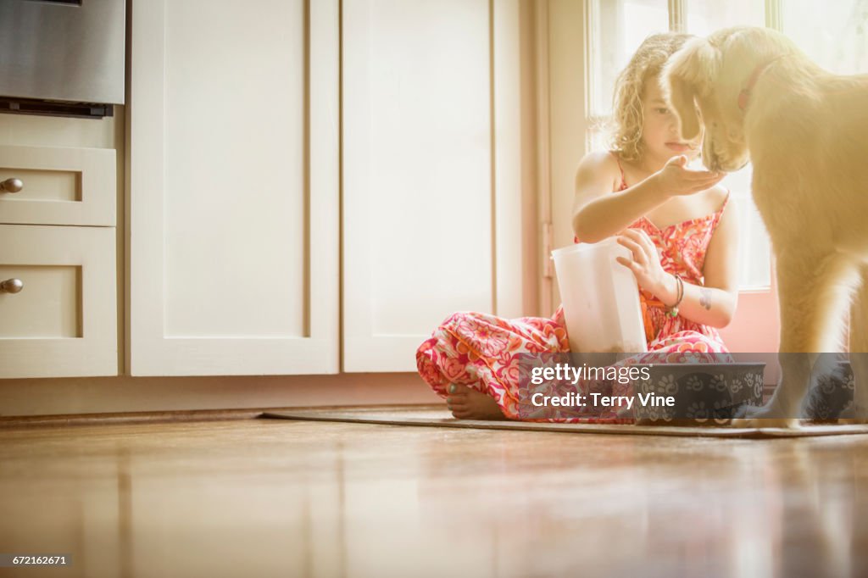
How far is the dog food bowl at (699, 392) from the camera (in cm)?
348.0
